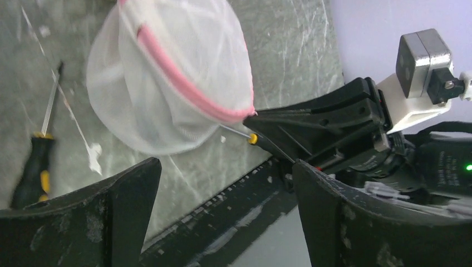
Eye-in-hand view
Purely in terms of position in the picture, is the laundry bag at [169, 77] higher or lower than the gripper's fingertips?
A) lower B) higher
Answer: B)
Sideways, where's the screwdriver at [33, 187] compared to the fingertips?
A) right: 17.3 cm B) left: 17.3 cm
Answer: B)
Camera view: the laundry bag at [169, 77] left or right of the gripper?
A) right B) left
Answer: B)
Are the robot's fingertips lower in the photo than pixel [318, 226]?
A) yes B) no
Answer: B)
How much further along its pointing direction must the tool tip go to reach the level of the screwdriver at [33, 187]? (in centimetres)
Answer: 1.4 cm
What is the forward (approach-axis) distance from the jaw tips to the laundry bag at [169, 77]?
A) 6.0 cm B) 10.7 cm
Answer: A)
